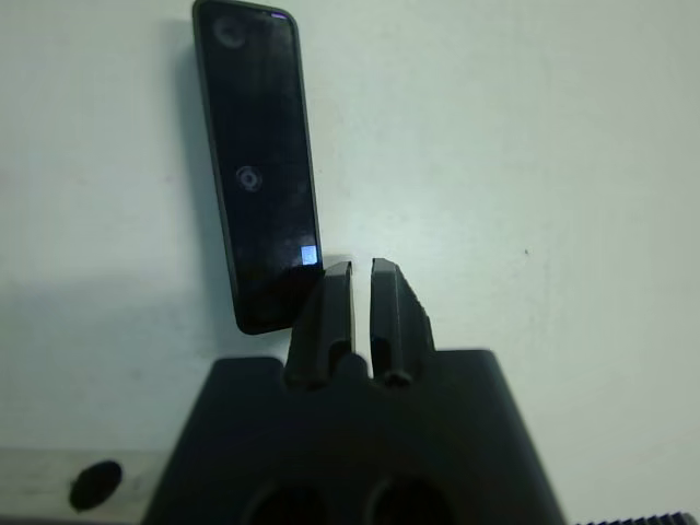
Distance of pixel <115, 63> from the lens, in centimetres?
Approximately 8.7 centimetres.
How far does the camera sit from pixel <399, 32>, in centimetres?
The depth is 12.3 centimetres.
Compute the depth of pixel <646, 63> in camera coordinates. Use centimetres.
19.6 centimetres, roughly.
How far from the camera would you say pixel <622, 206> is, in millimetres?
That's 200 millimetres.
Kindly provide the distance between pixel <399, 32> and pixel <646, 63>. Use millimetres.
185 millimetres
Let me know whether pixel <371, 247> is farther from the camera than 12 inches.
No
